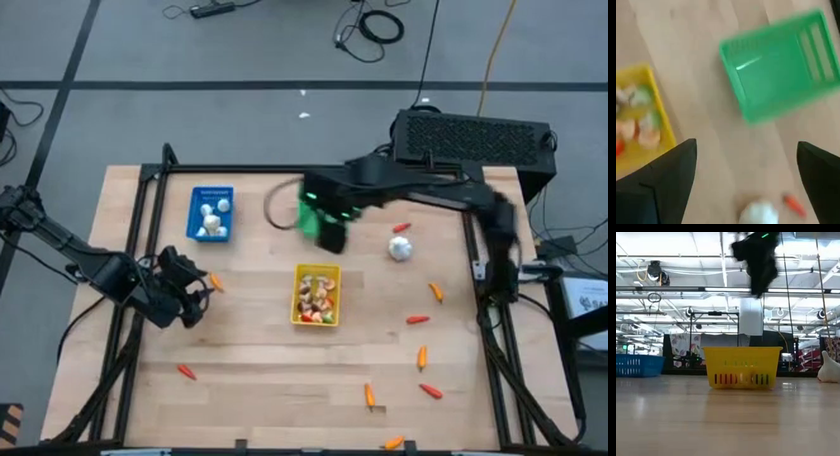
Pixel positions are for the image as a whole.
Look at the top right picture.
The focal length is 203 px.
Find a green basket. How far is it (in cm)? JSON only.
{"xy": [780, 64], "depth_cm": 32.0}
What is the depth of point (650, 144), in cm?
27.4
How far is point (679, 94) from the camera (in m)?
0.299
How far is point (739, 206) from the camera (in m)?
0.327
